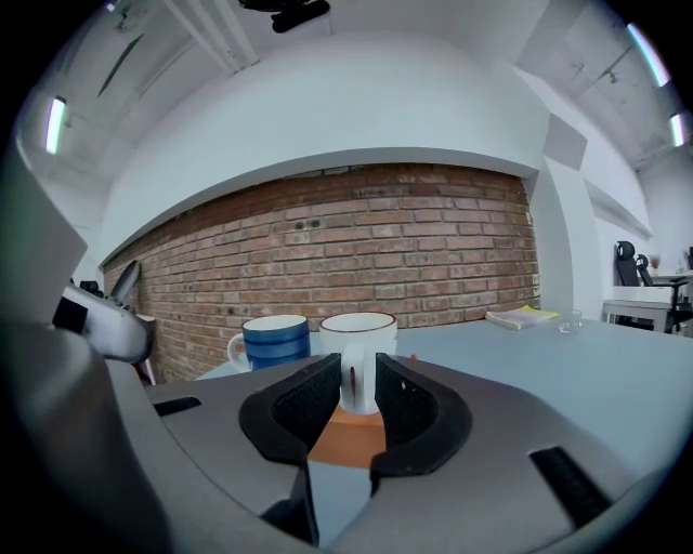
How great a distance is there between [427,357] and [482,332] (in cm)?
25.2

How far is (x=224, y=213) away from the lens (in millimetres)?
674

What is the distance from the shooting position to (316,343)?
50.5 cm

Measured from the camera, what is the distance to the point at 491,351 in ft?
1.042

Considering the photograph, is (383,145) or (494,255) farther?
(494,255)

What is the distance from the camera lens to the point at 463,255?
22.64 inches

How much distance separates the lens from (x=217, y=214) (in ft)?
2.228

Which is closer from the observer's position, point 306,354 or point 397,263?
point 306,354

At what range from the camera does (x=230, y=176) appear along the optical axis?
1.755ft

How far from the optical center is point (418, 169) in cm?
59.6

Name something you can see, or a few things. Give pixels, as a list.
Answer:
- flat orange tray [344, 436]

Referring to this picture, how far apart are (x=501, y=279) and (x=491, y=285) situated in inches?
2.58

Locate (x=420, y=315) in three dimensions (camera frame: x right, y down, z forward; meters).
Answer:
(0.255, 0.145, 0.586)

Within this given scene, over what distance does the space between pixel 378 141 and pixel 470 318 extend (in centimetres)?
75.5

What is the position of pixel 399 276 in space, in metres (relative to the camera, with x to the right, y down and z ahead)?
(0.171, -0.002, 0.597)

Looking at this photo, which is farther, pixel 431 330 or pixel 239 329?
pixel 239 329

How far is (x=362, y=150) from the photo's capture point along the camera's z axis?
1.630 feet

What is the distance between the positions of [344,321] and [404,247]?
1.613 ft
